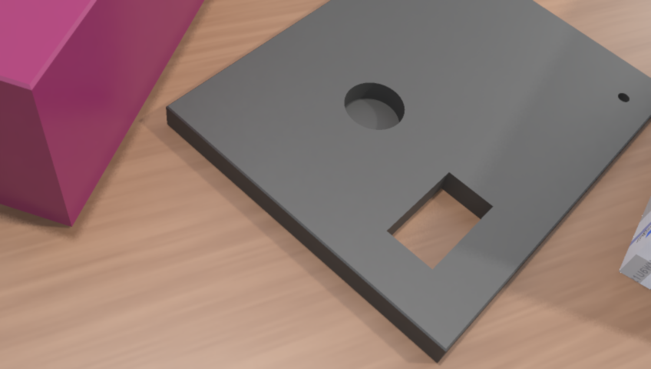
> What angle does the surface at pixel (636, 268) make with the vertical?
0°
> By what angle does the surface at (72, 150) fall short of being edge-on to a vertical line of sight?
0°
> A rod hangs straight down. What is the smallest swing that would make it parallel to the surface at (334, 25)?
90°
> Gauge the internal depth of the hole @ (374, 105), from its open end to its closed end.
0.008 m
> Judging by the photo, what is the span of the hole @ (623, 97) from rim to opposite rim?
0.005 m
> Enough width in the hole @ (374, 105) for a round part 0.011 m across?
yes
